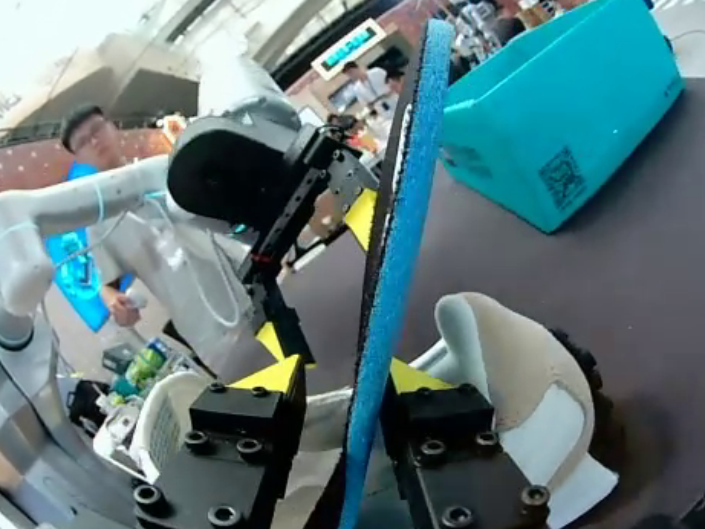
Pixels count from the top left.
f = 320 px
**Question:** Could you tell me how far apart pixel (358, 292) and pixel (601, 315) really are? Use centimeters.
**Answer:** 36.8 centimeters

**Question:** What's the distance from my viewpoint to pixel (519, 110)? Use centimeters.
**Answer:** 21.5 centimeters

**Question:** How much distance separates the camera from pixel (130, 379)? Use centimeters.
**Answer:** 162.5 centimeters

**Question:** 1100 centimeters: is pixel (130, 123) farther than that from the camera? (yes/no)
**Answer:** No

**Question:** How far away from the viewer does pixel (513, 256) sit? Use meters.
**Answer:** 0.287 meters

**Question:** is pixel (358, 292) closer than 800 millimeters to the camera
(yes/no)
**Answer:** Yes

